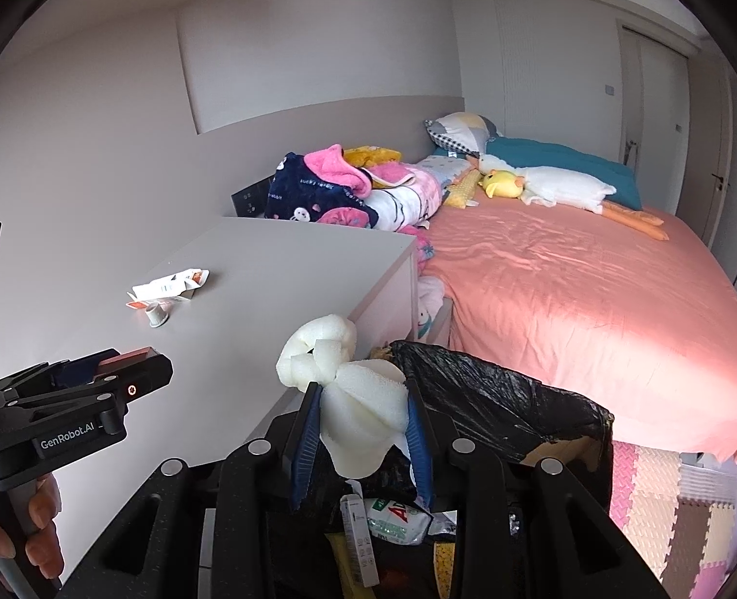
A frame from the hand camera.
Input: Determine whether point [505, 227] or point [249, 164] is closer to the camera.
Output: Point [249, 164].
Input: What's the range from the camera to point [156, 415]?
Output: 226 mm.
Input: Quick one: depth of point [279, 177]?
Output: 682 mm.
